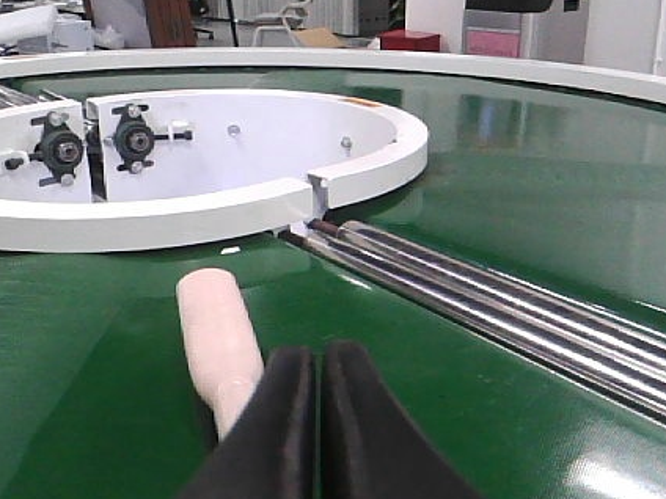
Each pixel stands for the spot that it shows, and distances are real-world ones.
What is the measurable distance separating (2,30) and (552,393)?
71.09 inches

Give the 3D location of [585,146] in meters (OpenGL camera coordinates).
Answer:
(0.330, 0.136, -1.026)

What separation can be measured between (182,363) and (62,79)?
1.237 metres

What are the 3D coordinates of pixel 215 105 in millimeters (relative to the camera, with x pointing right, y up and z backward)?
(-183, 225, -1197)

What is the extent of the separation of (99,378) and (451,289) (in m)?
0.272

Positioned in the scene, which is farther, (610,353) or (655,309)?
(655,309)

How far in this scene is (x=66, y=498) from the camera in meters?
0.389

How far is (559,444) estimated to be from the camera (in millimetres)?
429

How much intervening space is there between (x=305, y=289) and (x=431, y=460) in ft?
1.712

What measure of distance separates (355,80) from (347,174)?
812mm

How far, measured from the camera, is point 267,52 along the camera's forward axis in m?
1.742

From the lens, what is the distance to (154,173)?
3.923 ft

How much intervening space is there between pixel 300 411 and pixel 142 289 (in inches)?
20.83

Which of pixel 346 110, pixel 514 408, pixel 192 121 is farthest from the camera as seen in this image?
pixel 192 121

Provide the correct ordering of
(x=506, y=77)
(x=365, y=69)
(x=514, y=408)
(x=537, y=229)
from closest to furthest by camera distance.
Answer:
(x=514, y=408) → (x=537, y=229) → (x=506, y=77) → (x=365, y=69)

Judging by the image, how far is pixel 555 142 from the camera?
1055 mm

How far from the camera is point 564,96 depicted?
1.341m

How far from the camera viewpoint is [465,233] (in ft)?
2.400

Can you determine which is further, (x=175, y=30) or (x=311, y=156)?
(x=175, y=30)

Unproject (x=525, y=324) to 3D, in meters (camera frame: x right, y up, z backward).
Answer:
(0.136, -0.053, -0.558)

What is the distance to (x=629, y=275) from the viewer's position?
640 mm

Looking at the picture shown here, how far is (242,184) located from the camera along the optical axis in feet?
3.943
